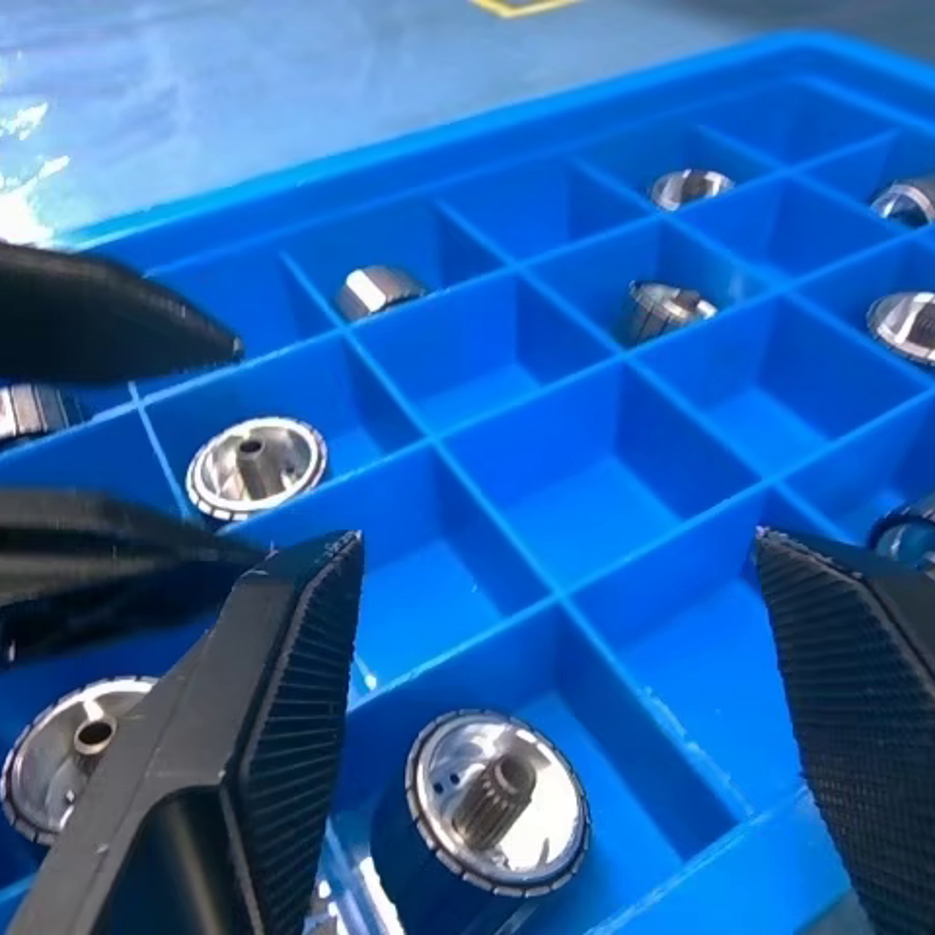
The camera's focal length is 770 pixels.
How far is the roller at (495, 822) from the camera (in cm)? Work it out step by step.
Physical size ~ 3.7 cm
Edges: (373, 822), (589, 822)
Size in pixels = 589 - 373 = 216 px
Distance = focal length * physical size / size in pixels = 770 * 3.7 / 216 = 13.2 cm
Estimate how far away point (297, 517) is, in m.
0.166
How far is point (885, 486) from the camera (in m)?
0.193
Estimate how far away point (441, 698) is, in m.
0.143
